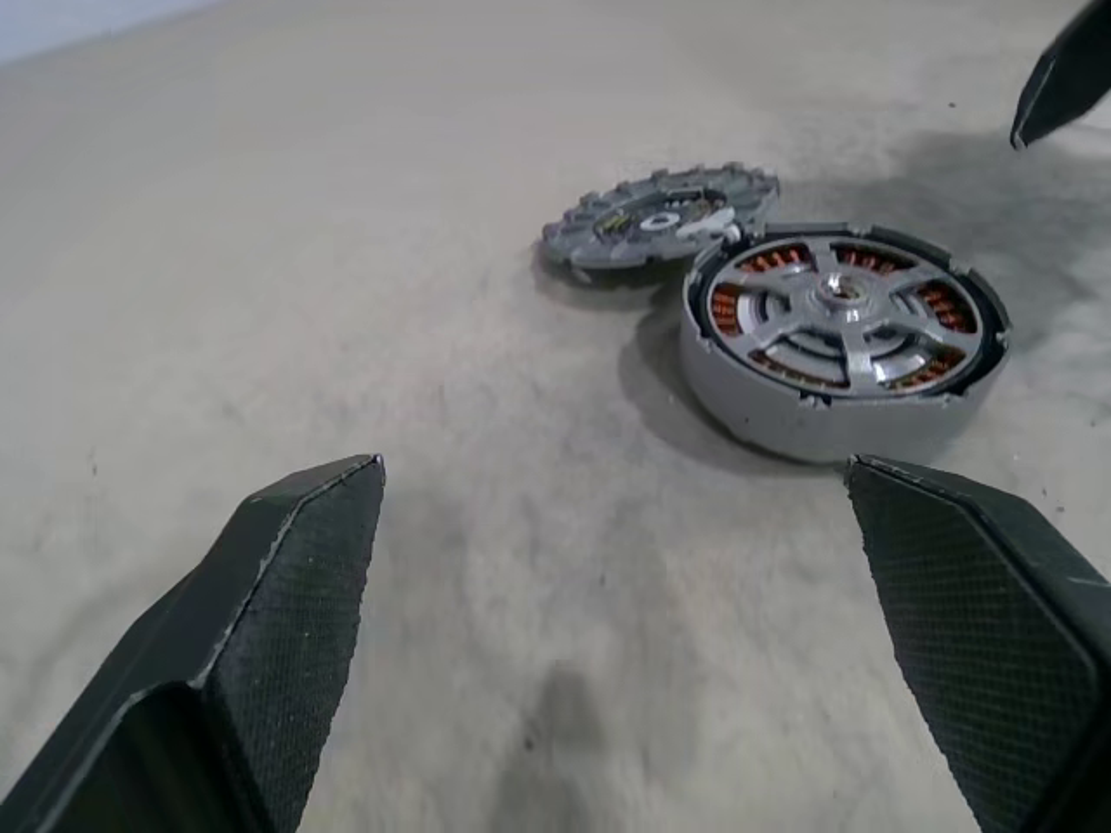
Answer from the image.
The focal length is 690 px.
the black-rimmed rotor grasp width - 3.6 inches
